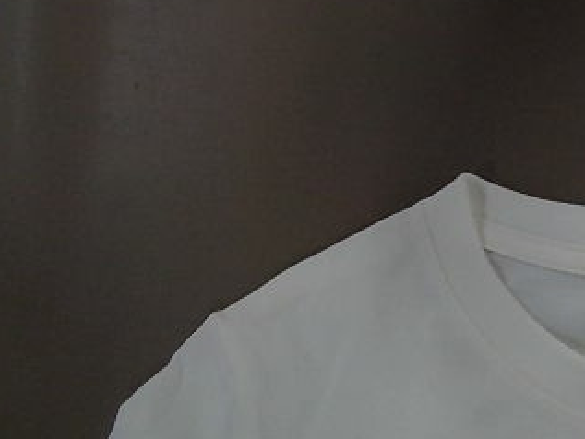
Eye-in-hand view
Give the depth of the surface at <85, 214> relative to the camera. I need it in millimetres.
446 mm.
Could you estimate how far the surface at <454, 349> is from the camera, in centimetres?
33.6 cm.
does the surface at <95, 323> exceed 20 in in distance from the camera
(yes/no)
No.
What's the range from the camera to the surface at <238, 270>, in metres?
0.395 m.
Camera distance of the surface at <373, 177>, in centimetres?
37.1 cm.
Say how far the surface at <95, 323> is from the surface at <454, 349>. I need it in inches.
7.2 in.
